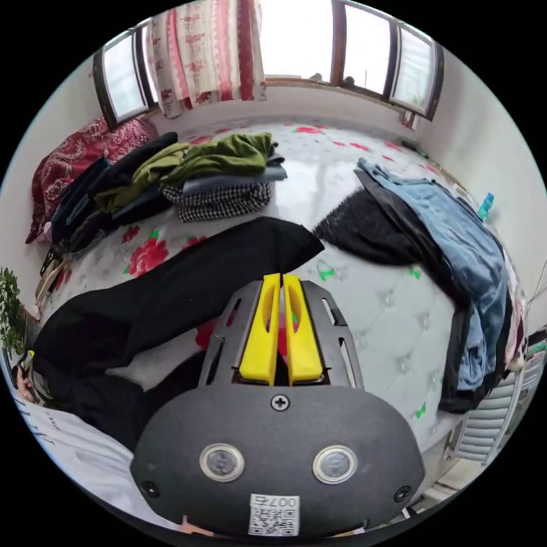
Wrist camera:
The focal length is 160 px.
i need the depth for the spot at (240, 406)
[centimetres]
4.2 centimeters
Can you estimate how far the spot at (348, 252) is from the spot at (366, 149)? [centimetres]
88.8 centimeters
Need the closer of the spot at (350, 315) and the spot at (217, 417) to the camera.
The spot at (217, 417)
I need to know which is nearer the camera, the spot at (366, 149) or the spot at (348, 252).
The spot at (348, 252)
